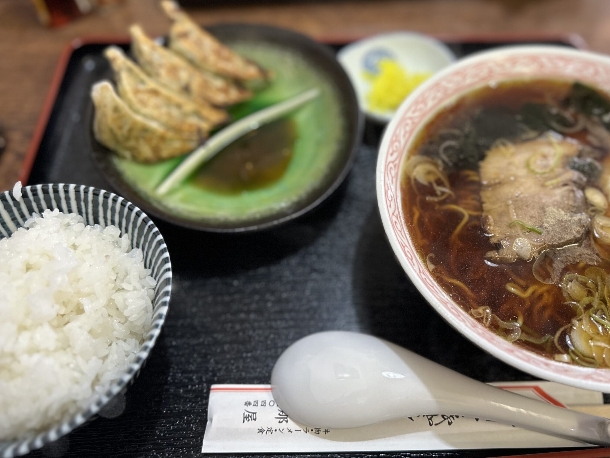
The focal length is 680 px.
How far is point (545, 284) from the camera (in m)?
0.344
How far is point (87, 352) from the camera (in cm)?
30.7
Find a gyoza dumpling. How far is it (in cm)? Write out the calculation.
Pixel: (182, 73)
Endpoints: (131, 44), (240, 101)
Size in the image = √((240 − 131)² + (101 − 44)²) = 123 px
True size ≈ 8.2 cm
Depth = focal length × true size / size in the image = 680 × 8.2 / 123 = 45.3 cm
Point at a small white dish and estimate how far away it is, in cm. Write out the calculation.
Pixel: (396, 50)
Endpoints: (349, 75), (444, 44)
Size in the image = √((444 − 349)² + (75 − 44)²) = 100 px
True size ≈ 7.3 cm
Depth = focal length × true size / size in the image = 680 × 7.3 / 100 = 49.6 cm
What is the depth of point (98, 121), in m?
0.402
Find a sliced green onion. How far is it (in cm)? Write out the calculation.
Pixel: (231, 136)
Endpoints: (155, 189), (315, 88)
Size in the image = √((315 − 155)² + (189 − 88)²) = 189 px
True size ≈ 12.5 cm
Depth = focal length × true size / size in the image = 680 × 12.5 / 189 = 45.0 cm
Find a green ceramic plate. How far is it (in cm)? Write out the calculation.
Pixel: (301, 134)
Endpoints: (163, 218), (347, 78)
Size in the image = √((347 − 163)² + (218 − 78)²) = 231 px
True size ≈ 14.5 cm
Depth = focal length × true size / size in the image = 680 × 14.5 / 231 = 42.7 cm
